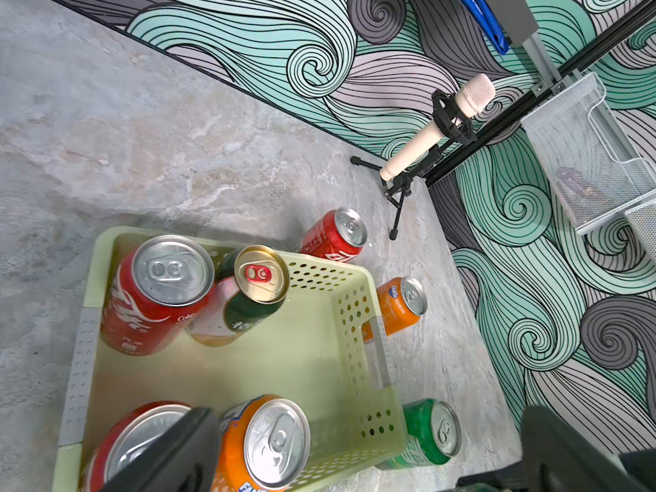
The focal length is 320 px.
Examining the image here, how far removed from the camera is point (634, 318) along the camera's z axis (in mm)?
548

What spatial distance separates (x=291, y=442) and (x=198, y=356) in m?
0.15

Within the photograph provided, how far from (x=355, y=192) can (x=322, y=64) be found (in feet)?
0.77

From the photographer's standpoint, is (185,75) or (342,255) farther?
(185,75)

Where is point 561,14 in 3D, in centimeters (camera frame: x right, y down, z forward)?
(46.7, -43.4, 57.1)

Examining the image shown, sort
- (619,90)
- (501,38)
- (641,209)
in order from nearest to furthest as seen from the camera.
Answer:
(501,38)
(641,209)
(619,90)

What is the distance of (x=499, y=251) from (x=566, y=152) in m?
0.26

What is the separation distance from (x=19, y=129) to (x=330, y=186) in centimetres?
39.9

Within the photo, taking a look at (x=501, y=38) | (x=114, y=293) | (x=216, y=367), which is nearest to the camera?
(x=114, y=293)

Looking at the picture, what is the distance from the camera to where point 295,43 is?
0.56m

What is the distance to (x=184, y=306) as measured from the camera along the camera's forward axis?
244 mm

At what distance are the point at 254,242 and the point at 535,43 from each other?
2.178ft

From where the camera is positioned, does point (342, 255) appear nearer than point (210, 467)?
No

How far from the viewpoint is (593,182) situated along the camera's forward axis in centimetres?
55.6

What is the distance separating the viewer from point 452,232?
34.20 inches

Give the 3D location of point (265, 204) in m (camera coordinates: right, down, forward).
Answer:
(-0.091, -0.058, 0.492)

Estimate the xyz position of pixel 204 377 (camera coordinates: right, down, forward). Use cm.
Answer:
(-12.1, 12.4, 33.8)

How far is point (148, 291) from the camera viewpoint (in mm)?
235

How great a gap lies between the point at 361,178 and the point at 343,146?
0.08 meters

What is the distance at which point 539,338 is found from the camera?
0.68 meters

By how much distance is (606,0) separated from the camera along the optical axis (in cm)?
55.5

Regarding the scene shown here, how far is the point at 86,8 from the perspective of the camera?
0.47 meters
